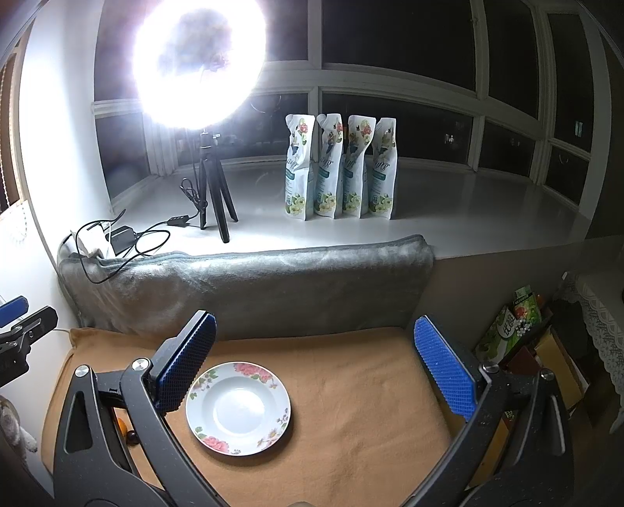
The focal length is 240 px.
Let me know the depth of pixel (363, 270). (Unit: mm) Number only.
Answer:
389
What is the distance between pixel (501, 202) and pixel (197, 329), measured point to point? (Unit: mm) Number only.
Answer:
1006
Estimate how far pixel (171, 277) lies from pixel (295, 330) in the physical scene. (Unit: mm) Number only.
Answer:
253
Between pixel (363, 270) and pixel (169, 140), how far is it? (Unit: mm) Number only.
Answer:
1054
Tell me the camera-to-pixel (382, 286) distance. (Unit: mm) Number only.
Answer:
411
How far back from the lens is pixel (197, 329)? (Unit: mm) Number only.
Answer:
92
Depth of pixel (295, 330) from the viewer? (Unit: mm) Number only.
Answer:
452
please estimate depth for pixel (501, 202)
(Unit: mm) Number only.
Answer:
703
